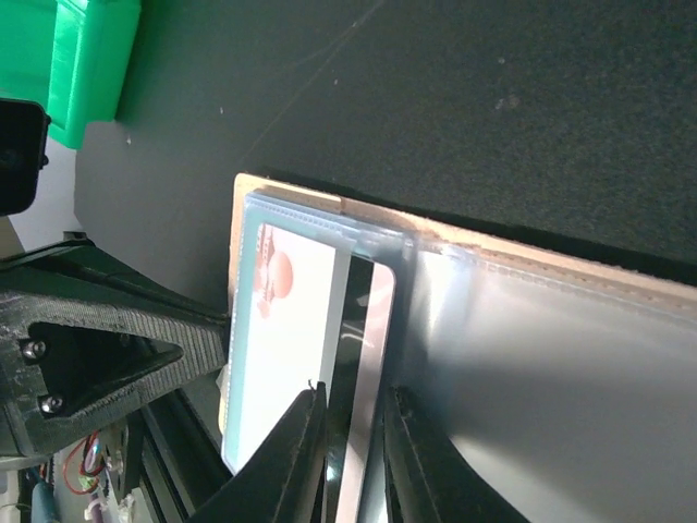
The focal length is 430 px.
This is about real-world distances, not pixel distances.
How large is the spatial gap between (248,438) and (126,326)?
5.5cm

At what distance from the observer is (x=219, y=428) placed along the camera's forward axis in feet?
0.595

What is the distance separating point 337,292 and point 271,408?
0.048 meters

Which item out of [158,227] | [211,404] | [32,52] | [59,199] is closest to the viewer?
[211,404]

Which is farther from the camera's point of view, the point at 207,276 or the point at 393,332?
the point at 207,276

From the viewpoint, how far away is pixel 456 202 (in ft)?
0.286

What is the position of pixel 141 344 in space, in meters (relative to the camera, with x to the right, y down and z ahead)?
(-0.079, 0.032, 0.166)

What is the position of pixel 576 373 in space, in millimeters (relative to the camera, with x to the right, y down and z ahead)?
(38, 18, 68)

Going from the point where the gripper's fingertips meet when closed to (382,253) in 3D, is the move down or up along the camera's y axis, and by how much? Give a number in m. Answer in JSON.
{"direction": "up", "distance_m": 0.035}

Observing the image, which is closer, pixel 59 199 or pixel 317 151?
pixel 317 151

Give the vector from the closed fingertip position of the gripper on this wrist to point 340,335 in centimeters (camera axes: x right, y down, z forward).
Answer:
(-0.4, -1.7, 0.3)

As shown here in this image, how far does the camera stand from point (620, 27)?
64mm

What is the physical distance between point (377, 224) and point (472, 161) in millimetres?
24

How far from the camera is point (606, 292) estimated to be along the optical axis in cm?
6.4

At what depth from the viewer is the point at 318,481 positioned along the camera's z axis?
8.3 centimetres

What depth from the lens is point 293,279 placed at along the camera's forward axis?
0.370 ft

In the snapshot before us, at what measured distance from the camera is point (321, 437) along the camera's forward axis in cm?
8.7

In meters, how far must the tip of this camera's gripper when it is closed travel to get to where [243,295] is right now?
0.058

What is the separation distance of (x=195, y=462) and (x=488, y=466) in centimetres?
18.4

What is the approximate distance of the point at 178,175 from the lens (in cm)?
21.9

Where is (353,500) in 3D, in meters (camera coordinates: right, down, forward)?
(0.002, 0.055, 0.097)

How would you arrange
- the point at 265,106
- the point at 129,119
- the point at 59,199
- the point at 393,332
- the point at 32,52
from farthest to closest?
the point at 59,199, the point at 32,52, the point at 129,119, the point at 265,106, the point at 393,332

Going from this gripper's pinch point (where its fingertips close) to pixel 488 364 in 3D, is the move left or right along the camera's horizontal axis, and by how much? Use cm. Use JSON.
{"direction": "right", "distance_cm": 2.4}

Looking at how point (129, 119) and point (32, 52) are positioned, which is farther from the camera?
point (32, 52)

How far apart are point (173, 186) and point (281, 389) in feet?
0.488

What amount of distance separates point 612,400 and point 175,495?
22.9cm

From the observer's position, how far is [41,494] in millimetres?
638
